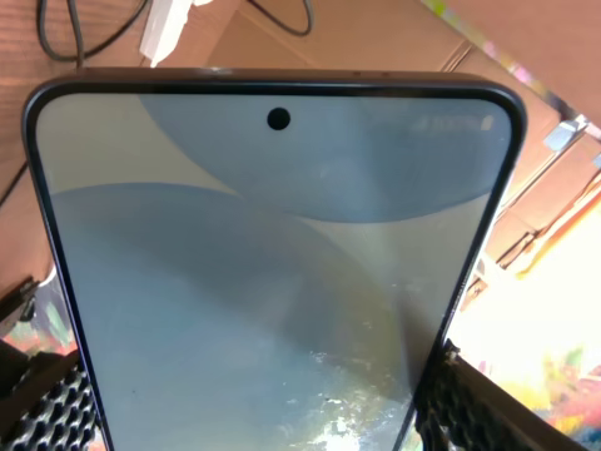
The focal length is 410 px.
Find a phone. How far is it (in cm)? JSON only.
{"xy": [269, 201], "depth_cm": 6.4}
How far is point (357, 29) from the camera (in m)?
0.83
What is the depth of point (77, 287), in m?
0.07
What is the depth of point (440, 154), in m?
0.06
